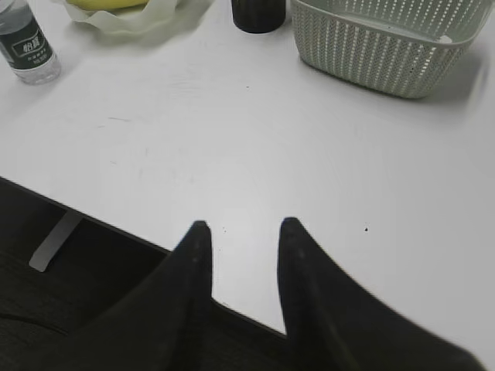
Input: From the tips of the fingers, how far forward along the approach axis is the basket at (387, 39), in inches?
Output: Roughly 11.6 inches ahead of the tips.
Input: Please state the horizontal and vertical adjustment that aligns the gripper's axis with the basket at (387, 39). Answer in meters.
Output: Aligning the claw with the basket at (387, 39) in the gripper frame takes 0.147 meters right and 0.036 meters up.
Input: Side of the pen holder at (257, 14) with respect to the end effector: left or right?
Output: Right, judging by the image.
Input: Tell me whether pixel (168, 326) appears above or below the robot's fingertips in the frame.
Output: Pixel (168, 326) appears below the robot's fingertips in the frame.
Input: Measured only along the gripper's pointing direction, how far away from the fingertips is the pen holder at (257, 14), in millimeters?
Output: 445 millimeters ahead.
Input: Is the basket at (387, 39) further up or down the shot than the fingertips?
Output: In the shot, the basket at (387, 39) appears further up.
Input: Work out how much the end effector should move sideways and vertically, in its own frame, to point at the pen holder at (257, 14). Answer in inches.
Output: Aligning the claw with the pen holder at (257, 14) in gripper coordinates takes 1.0 inches right and 2.1 inches up.
